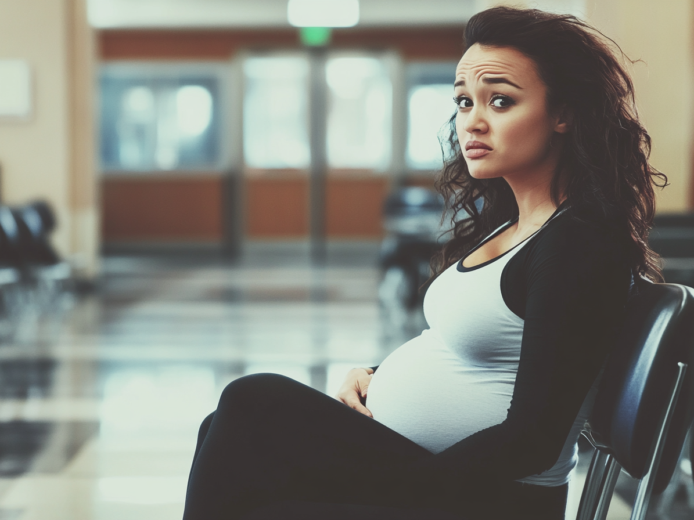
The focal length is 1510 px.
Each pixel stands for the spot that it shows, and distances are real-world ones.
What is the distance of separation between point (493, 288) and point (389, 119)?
2055 cm

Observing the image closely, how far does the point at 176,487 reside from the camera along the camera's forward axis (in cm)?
493

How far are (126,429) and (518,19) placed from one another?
421 cm

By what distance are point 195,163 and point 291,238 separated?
1844 millimetres

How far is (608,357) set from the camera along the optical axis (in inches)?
88.6

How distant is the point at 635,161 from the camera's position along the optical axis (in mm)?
2232

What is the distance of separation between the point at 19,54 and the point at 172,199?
8723mm

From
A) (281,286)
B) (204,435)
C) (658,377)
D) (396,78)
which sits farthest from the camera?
(396,78)

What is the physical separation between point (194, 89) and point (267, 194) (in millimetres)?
1917

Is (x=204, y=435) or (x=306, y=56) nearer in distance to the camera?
(x=204, y=435)

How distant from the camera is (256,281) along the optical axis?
54.4 ft

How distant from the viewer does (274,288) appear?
1531cm

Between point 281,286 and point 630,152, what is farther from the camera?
point 281,286

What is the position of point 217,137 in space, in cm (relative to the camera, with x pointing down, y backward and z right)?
(-186, -2287, -196)

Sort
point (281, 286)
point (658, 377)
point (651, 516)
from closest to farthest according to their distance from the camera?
point (658, 377), point (651, 516), point (281, 286)

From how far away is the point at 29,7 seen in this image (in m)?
14.0

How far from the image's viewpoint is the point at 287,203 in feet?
75.2

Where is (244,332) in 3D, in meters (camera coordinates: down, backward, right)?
(0.51, -10.52, -0.71)

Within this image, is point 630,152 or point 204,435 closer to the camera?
point 630,152

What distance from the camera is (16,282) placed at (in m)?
11.4

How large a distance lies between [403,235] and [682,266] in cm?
559

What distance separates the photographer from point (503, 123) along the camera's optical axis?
2.26 m

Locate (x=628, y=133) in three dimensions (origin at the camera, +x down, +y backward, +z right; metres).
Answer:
(-0.18, -2.21, 0.41)
